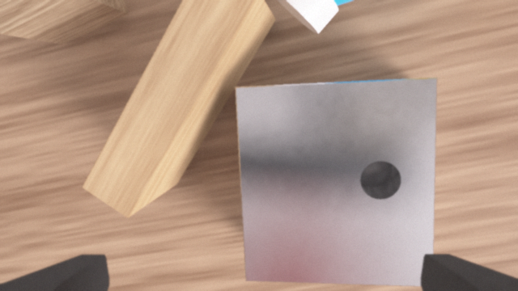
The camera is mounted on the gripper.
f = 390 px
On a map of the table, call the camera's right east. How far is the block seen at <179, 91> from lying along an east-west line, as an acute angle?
approximately 58°
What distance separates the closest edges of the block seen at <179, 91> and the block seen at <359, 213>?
approximately 8 mm
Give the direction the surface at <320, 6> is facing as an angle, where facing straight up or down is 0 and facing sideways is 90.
approximately 39°
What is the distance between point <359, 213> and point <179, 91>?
approximately 93 mm
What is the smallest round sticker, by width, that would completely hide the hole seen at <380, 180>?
approximately 17 mm
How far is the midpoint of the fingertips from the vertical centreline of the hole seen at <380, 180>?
approximately 43 mm
